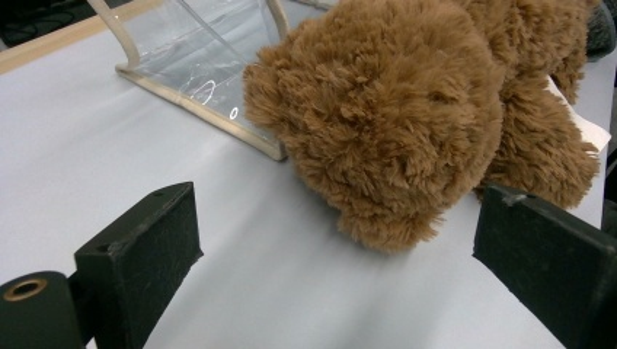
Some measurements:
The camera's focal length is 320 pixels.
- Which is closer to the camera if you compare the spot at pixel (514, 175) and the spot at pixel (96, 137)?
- The spot at pixel (514, 175).
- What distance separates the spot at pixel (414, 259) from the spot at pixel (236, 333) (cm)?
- 11.6 centimeters.
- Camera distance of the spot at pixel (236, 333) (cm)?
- 17.2 centimeters.
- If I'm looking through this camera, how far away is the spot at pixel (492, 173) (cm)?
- 21.0 centimeters.
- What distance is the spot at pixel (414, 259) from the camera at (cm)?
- 20.1 centimeters.
